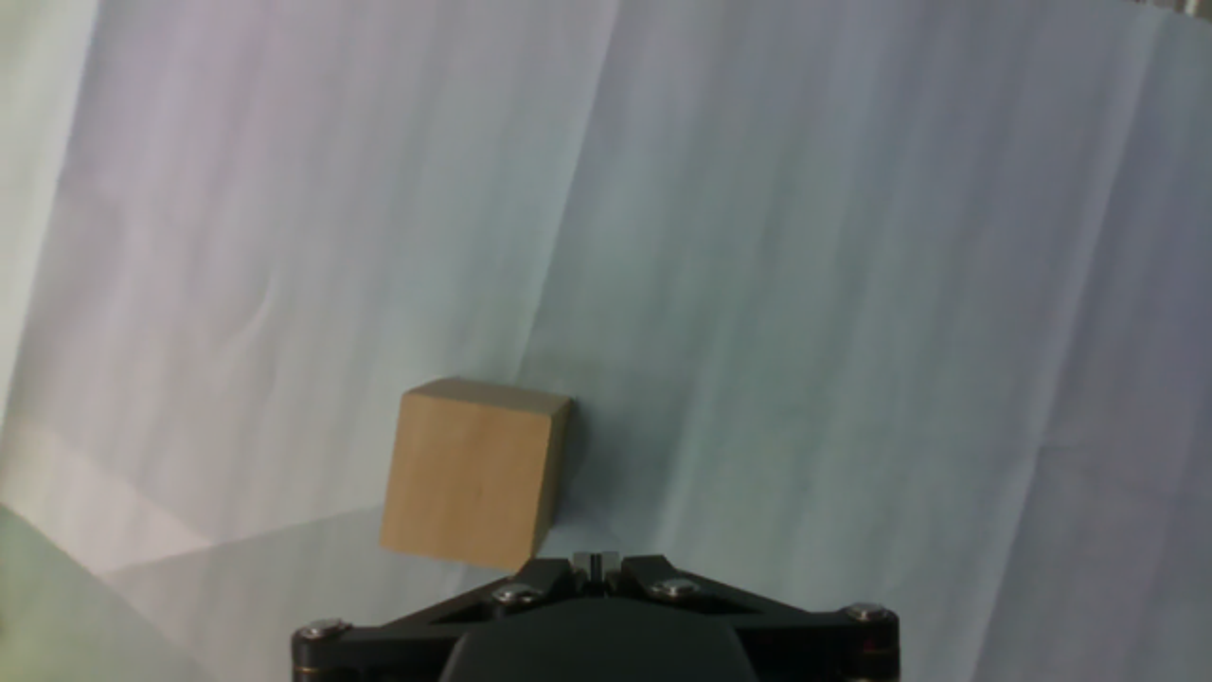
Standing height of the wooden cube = 5.8cm
